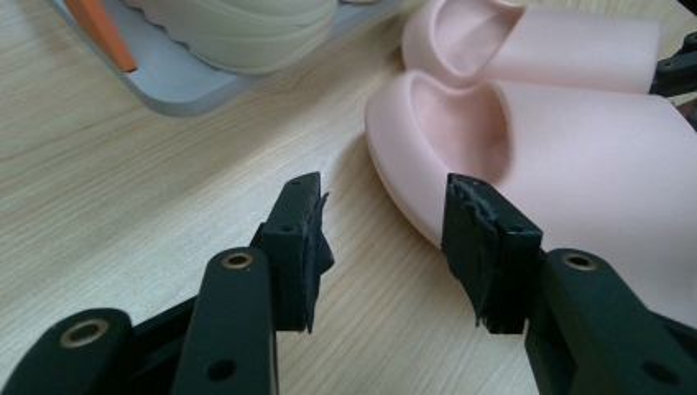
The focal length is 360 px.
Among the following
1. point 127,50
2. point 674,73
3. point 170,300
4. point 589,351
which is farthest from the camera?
point 674,73

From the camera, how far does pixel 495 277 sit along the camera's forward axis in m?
0.077

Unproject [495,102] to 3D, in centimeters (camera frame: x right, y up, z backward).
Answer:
(8.0, 5.0, -19.0)

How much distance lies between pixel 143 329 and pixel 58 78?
0.578 feet

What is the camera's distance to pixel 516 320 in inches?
3.14

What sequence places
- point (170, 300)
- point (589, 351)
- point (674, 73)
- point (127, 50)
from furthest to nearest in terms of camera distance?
point (674, 73) → point (127, 50) → point (170, 300) → point (589, 351)

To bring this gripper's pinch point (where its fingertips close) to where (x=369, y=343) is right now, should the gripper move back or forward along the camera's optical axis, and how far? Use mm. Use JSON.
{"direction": "forward", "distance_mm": 52}

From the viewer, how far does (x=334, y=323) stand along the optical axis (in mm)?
164

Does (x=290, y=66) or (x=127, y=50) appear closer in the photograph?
(x=127, y=50)

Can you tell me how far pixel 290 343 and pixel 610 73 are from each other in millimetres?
216

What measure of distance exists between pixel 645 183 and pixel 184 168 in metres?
0.208

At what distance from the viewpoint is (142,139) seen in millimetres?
176

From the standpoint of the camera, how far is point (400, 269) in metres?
0.184

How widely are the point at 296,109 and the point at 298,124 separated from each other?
0.035 ft

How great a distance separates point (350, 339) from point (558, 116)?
0.144 m

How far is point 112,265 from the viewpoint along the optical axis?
0.149 m

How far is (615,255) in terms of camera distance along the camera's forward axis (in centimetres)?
14.3

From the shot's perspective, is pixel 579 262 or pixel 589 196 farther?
pixel 589 196

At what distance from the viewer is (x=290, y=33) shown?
0.173 meters

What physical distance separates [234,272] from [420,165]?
0.380 feet

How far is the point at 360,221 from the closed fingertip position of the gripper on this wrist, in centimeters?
7.7

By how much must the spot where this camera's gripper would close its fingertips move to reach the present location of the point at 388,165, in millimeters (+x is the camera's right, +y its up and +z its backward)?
(10, 22, -61)

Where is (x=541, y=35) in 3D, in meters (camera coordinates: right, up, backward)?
(0.111, 0.092, -0.201)

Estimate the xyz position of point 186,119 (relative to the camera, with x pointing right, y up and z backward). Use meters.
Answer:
(-0.084, 0.041, -0.186)

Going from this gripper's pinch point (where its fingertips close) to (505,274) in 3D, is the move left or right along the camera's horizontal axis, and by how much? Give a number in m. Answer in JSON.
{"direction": "right", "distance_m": 0.023}

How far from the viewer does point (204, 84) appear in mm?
185

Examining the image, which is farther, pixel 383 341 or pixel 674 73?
pixel 674 73
